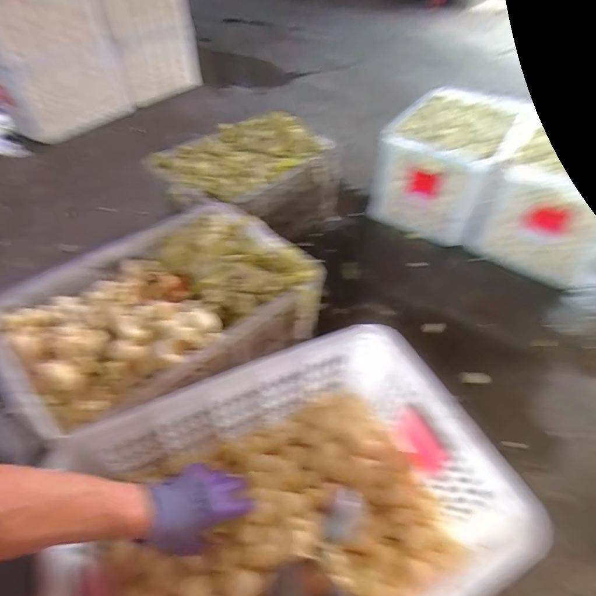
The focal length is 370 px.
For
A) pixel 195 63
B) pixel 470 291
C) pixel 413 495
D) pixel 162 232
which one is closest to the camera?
pixel 413 495

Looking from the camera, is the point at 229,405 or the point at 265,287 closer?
the point at 229,405

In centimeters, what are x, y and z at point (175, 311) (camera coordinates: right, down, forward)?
(-22.0, 2.5, 65.6)

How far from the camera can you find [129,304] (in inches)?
26.37

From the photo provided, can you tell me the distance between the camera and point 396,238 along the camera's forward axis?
127.4 cm

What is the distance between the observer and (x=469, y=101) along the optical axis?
1.313 meters

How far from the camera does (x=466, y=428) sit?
0.496 meters

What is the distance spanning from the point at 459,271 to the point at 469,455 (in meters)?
0.780

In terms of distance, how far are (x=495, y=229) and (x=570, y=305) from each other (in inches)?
12.35

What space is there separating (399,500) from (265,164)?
0.884 m

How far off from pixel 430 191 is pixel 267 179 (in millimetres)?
537

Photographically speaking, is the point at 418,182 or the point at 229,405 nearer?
the point at 229,405

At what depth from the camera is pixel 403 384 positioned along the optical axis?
602 millimetres

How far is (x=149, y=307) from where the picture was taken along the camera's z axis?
26.10 inches

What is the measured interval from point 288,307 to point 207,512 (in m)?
0.342

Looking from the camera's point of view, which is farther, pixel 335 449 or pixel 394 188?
pixel 394 188

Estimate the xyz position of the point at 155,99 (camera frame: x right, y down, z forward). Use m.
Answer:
(-0.777, -1.082, 1.992)

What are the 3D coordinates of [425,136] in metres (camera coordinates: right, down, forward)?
(0.406, -0.516, 1.166)

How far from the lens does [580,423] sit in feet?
2.815

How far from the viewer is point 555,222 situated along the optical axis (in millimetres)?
1054

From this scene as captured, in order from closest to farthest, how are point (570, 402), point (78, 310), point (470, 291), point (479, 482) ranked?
point (479, 482) → point (78, 310) → point (570, 402) → point (470, 291)

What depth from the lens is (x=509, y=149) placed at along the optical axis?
1081 mm

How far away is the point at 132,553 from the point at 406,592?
379mm
